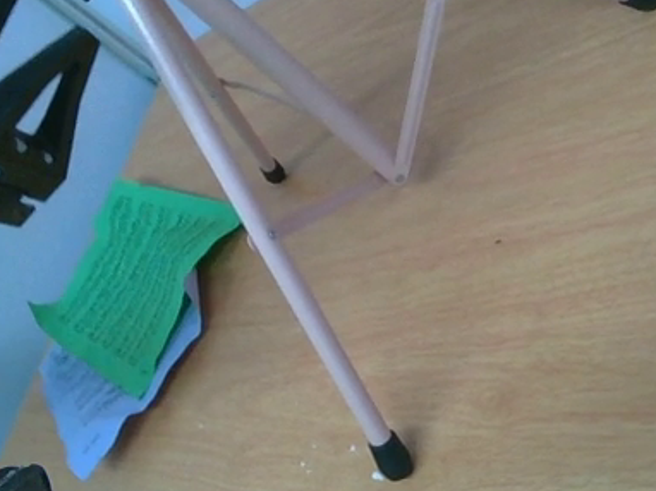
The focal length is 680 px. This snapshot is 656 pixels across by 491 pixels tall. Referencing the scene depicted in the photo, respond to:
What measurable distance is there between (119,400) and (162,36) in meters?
0.382

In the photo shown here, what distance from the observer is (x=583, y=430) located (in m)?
0.324

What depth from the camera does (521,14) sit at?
0.516 m

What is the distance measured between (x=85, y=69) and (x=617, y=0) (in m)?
0.346

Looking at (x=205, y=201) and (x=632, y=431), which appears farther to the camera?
(x=205, y=201)

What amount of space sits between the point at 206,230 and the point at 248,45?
0.313 metres

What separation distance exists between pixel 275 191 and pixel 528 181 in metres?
0.272

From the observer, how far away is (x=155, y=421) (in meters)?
0.586

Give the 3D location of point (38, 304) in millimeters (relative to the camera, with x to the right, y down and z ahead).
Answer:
(-344, 71, 815)

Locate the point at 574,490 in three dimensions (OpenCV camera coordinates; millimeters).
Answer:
(118, 117, 313)

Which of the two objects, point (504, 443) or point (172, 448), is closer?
point (504, 443)

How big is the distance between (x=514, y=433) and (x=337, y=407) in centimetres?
13.4

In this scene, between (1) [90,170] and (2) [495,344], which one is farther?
(1) [90,170]

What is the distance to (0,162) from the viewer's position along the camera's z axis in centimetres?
32.0

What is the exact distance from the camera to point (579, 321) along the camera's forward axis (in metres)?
0.355

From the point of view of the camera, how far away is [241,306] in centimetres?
58.3

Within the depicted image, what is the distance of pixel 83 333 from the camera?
0.745 m

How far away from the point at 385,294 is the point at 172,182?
0.417 metres

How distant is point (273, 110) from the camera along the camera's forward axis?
2.356 feet

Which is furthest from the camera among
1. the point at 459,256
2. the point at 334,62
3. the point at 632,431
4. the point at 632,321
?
the point at 334,62

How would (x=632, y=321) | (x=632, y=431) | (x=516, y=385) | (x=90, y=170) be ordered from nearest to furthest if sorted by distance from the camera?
(x=632, y=431), (x=632, y=321), (x=516, y=385), (x=90, y=170)

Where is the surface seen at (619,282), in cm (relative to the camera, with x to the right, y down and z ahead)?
(15.4, 2.0, 35.0)

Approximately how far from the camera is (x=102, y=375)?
0.675 m
